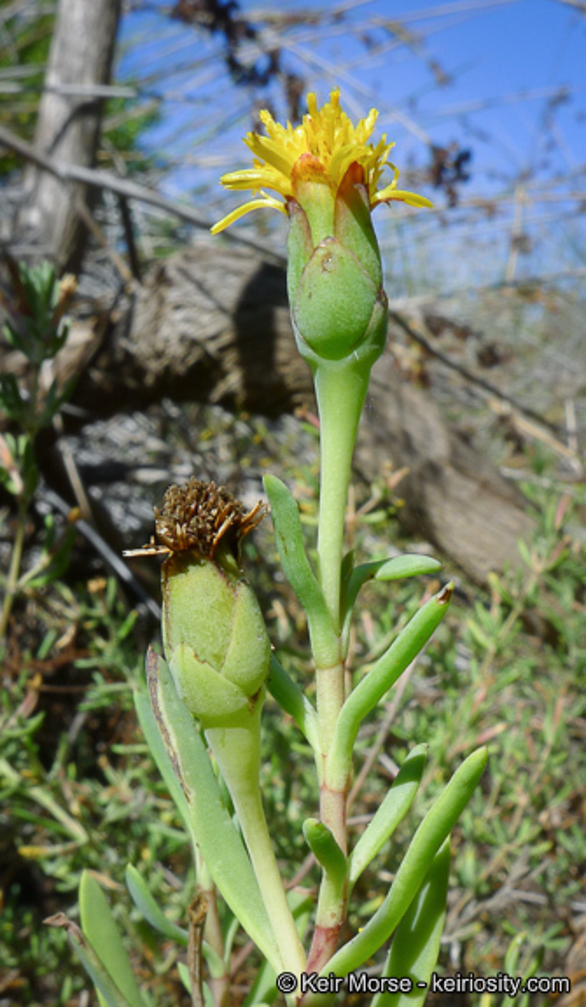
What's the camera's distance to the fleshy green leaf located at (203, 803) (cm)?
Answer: 8.5
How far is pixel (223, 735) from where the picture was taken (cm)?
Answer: 8.5
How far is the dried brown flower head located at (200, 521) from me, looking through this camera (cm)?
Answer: 8.3
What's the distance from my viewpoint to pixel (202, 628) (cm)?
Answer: 8.2
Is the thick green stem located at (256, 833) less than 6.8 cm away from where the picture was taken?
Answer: No
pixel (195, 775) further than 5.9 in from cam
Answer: No
